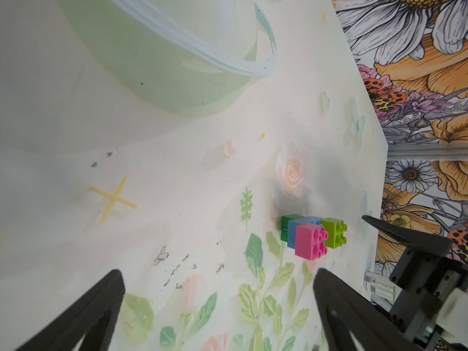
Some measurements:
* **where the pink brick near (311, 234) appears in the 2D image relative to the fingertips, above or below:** Above.
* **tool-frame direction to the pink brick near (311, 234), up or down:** Down.
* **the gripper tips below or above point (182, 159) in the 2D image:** Below.
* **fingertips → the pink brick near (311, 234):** 0.17 m.
